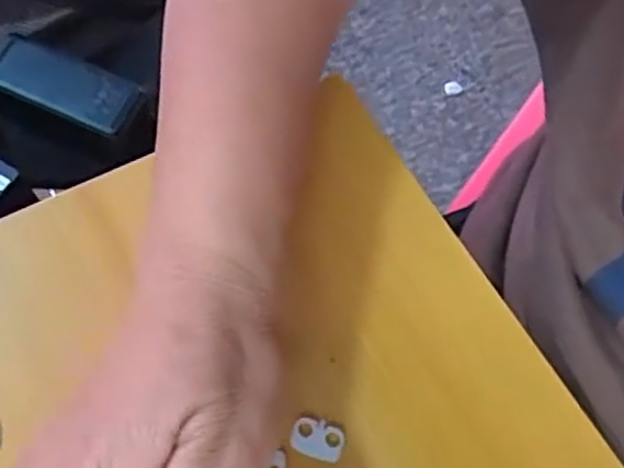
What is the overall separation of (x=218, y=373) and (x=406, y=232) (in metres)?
0.12

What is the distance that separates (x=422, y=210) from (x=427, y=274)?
0.086 ft

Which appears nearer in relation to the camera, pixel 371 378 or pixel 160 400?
pixel 160 400

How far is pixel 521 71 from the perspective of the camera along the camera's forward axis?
1.05 m

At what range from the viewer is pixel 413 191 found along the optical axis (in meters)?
0.30

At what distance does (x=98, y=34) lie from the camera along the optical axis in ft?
2.16

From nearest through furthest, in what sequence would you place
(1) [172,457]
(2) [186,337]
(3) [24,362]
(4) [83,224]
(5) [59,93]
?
(1) [172,457], (2) [186,337], (3) [24,362], (4) [83,224], (5) [59,93]

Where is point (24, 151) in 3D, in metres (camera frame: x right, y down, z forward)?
(-0.247, -0.071, 0.624)

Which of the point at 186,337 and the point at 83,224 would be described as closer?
the point at 186,337

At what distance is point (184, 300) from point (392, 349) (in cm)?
9.5

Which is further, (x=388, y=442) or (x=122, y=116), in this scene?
(x=122, y=116)

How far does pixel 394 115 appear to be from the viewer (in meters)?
0.98

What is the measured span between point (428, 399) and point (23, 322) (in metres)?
0.15

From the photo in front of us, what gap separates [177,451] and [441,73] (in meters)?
0.92

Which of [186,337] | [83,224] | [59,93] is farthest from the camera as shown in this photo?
[59,93]

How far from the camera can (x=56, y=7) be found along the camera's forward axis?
0.62 m

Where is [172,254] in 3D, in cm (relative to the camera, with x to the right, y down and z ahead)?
(-4.3, 0.6, 22.6)

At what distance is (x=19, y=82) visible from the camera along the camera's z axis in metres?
0.58

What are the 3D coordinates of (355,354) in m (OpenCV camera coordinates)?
(0.016, 0.045, 0.277)

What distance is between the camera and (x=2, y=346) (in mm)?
262

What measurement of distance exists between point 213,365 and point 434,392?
111 millimetres

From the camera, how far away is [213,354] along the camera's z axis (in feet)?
0.66

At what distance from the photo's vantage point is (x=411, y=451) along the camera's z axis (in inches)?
10.58
